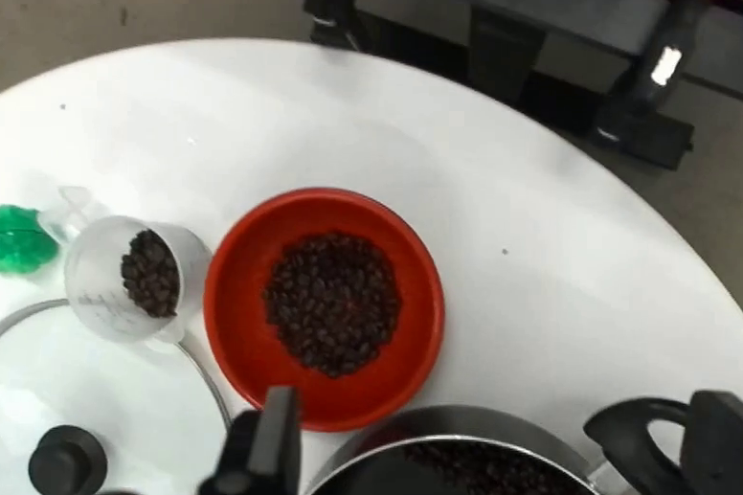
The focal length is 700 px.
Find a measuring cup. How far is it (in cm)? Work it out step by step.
Location: (95, 236)
Opposite edges: (92, 329), (135, 219)
Apparent span = √((135 - 92)² + (329 - 219)²) = 118 px
True span ≈ 9.3 cm
Distance from the camera = focal length · true span / apparent span = 700 · 9.3 / 118 = 55.2 cm
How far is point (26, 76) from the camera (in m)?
1.282
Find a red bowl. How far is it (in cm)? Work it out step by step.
Location: (346, 401)
Opposite edges: (213, 259), (436, 356)
Apparent span = √((436 - 213)² + (356 - 259)²) = 243 px
True span ≈ 15.1 cm
Distance from the camera = focal length · true span / apparent span = 700 · 15.1 / 243 = 43.5 cm
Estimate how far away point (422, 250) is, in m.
0.413
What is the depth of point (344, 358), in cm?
47.9
